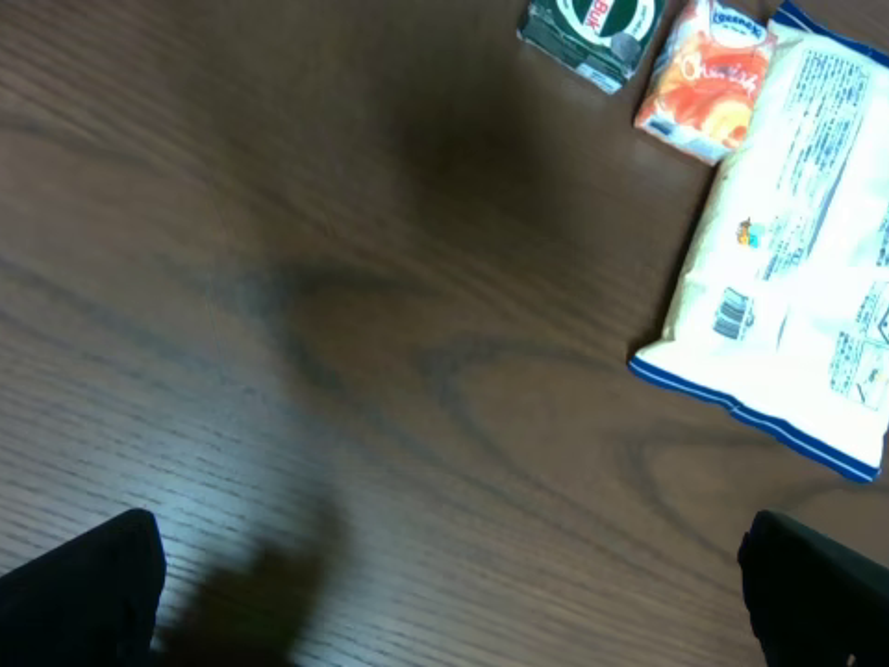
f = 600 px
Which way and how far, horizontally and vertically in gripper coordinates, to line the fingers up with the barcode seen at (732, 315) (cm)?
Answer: right by 14.1 centimetres, down by 4.9 centimetres
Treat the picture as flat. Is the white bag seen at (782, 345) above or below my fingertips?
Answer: above
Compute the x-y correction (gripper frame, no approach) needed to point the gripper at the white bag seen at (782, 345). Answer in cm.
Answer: right by 16.5 centimetres, down by 6.2 centimetres
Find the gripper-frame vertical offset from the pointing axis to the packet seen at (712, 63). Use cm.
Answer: up by 6.3 centimetres
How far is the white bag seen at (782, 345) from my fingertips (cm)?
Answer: about 26.0 centimetres
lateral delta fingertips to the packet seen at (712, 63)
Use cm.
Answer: right by 13.4 centimetres
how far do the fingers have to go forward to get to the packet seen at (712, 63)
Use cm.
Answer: about 26.0 centimetres
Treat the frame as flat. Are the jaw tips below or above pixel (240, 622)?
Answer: above
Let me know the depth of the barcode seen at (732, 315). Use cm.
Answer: about 29.5 centimetres
